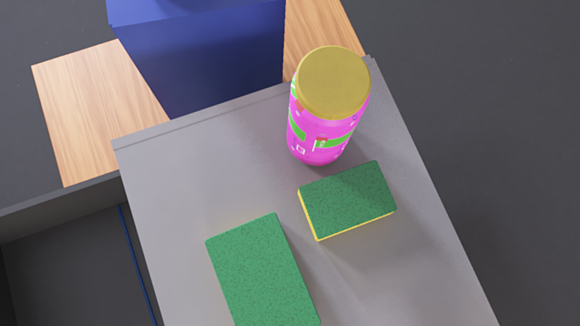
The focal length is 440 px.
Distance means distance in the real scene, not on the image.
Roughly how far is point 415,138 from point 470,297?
1640mm

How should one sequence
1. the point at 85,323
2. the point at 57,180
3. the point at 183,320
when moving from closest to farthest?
the point at 183,320, the point at 85,323, the point at 57,180

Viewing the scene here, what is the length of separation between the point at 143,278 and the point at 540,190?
1.916m

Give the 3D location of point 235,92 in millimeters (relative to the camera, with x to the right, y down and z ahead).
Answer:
(-85, -111, 694)

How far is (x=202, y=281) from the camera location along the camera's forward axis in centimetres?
44.2

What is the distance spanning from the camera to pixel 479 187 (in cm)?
197.0

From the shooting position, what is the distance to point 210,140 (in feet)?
1.578

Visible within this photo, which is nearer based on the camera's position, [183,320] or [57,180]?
[183,320]

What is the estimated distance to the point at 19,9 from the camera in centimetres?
211.8

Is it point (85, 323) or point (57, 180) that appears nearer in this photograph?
point (85, 323)

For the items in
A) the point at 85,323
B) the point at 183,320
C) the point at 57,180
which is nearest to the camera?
the point at 183,320

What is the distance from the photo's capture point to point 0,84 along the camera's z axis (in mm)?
2015

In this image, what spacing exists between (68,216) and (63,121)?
0.641 m

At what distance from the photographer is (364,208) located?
442mm

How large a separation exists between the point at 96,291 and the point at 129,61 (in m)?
0.762

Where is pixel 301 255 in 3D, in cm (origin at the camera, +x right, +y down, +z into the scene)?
(1.2, 9.5, 45.3)

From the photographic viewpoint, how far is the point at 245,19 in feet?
1.674

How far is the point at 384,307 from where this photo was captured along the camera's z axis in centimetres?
44.2

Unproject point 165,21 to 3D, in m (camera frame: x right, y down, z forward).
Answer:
(-0.136, -0.155, 0.482)

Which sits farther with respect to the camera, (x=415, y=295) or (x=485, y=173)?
(x=485, y=173)

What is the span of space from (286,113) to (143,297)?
310 mm

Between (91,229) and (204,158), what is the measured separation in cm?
23.4

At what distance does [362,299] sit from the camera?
0.443 m
